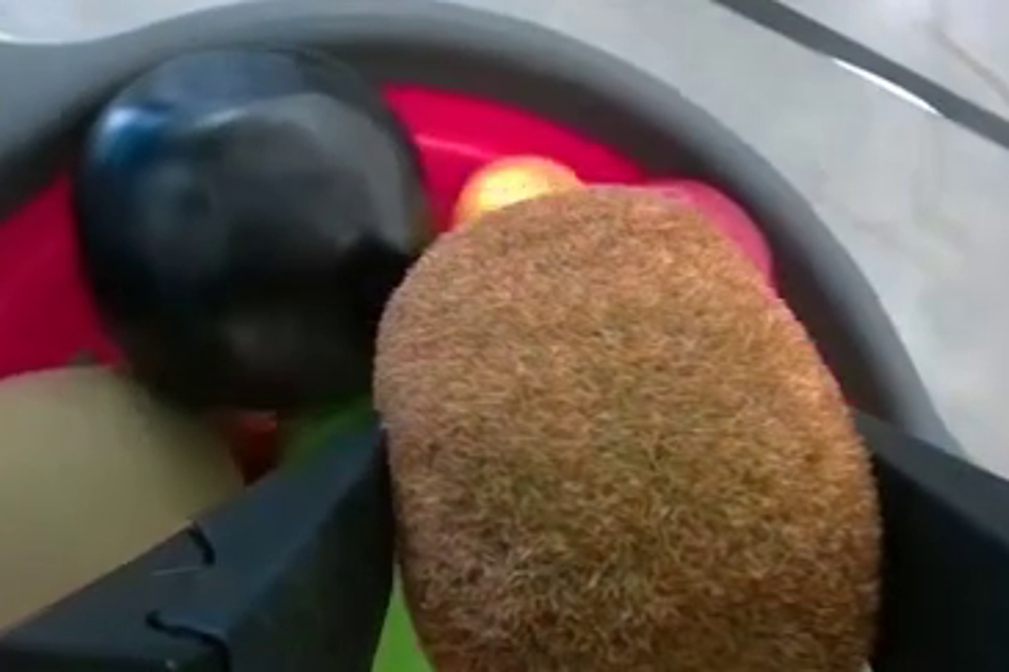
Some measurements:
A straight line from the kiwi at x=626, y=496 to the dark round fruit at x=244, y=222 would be 7.2 centimetres long.
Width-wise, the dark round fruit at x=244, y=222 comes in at 4.9 centimetres.
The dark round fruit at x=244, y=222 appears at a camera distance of 12.8 centimetres.
